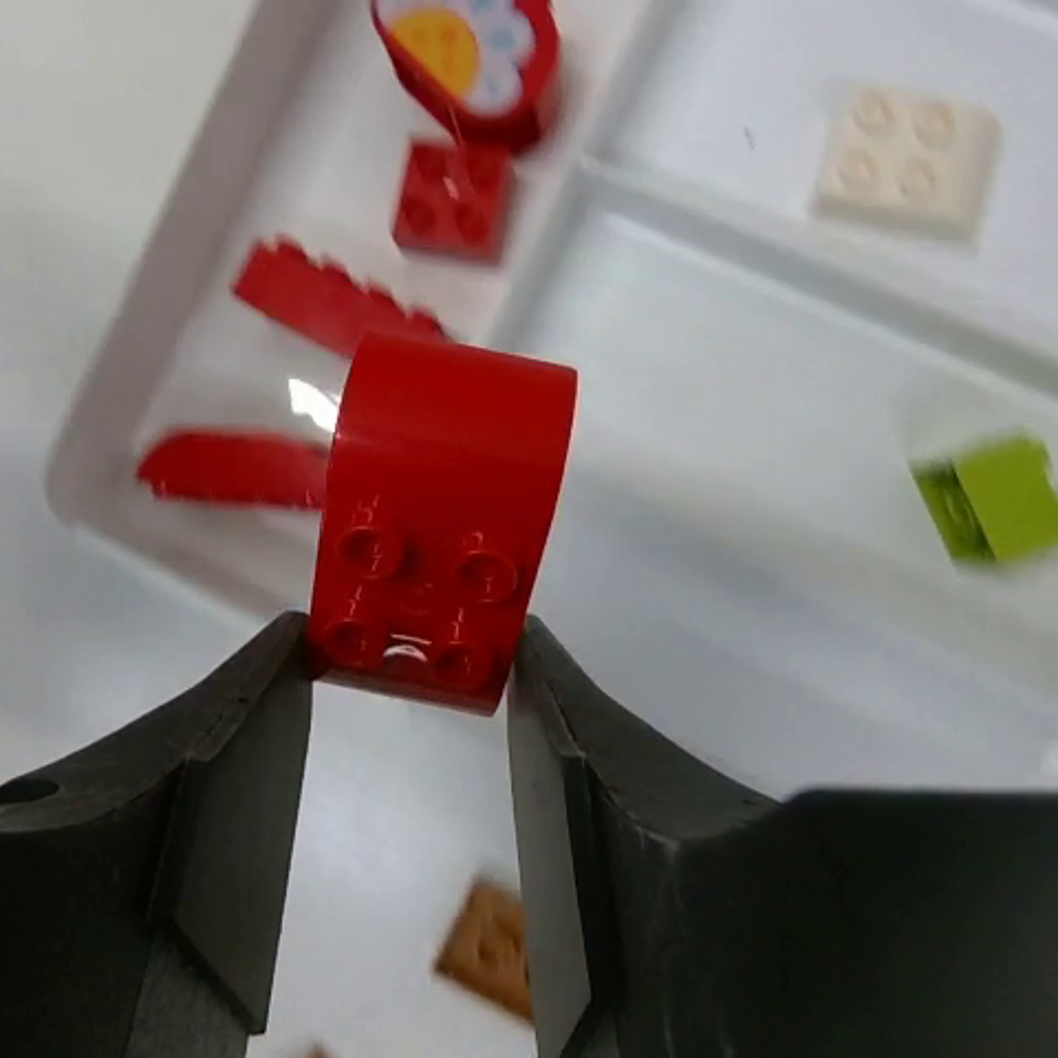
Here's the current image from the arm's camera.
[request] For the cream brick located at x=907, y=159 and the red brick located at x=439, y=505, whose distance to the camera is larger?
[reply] the cream brick
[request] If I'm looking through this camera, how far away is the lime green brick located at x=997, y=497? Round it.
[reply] approx. 9 inches
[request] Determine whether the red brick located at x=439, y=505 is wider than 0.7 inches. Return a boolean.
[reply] true
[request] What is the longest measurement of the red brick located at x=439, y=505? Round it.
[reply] approx. 2 inches
